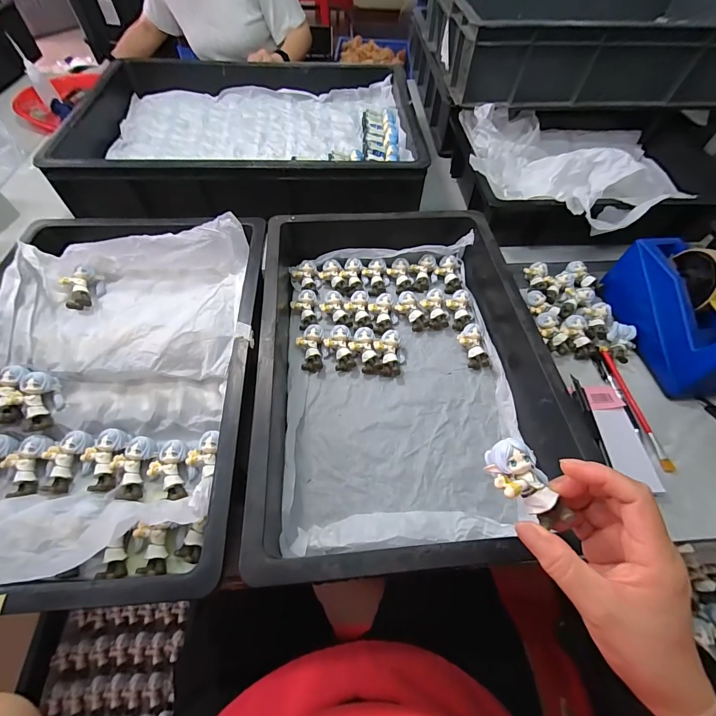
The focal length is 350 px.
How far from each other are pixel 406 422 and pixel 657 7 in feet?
3.801

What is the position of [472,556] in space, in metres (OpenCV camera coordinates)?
(0.089, 0.155, 0.273)

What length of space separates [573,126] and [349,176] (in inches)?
20.61

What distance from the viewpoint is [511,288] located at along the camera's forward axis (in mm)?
437

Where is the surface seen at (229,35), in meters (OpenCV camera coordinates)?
(-0.384, -0.966, 1.049)

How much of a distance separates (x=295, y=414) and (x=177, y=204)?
0.441m

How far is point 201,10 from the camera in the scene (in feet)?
3.369

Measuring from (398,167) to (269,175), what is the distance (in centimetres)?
20.1

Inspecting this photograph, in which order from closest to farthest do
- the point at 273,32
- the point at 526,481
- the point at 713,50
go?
the point at 526,481 → the point at 713,50 → the point at 273,32

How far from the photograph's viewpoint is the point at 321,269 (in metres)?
0.546

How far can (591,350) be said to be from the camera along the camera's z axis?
0.488 metres

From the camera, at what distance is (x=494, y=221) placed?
0.598m

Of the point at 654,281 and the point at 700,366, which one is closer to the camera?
the point at 700,366

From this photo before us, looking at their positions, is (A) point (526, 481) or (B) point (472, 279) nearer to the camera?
(A) point (526, 481)

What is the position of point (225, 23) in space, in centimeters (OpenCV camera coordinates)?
(-38.7, -98.0, 102.7)

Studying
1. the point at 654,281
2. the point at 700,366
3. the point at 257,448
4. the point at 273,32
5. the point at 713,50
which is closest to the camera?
the point at 257,448

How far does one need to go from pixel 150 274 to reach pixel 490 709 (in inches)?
24.67

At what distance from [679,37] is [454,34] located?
359mm

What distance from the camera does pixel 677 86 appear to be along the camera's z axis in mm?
623

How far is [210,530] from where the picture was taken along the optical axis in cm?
27.4

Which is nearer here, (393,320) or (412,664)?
(412,664)

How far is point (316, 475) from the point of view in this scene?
1.258 feet

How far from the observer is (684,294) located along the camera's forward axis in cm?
44.5
